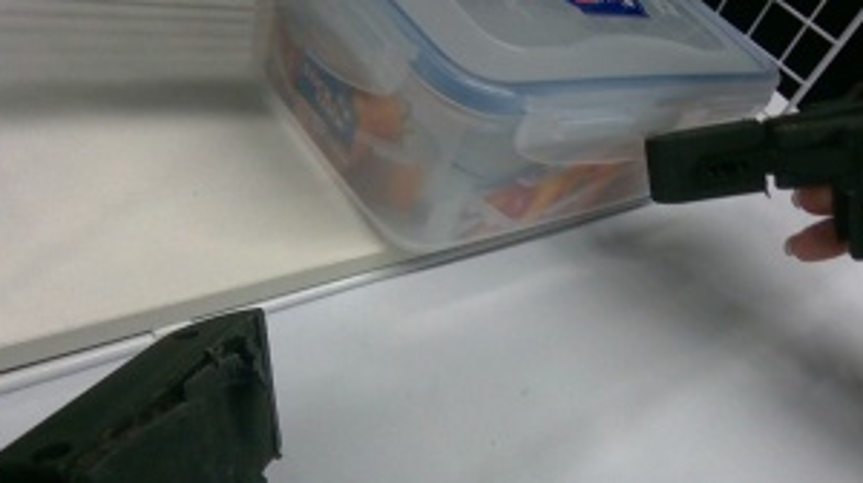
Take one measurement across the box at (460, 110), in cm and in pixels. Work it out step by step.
Actual size ≈ 18.5 cm
Edge pixels: (291, 110), (758, 110)
Size in the image = 758 - 291 = 467 px
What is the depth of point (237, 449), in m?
0.079
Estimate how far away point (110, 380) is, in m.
0.068
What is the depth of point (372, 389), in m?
0.185
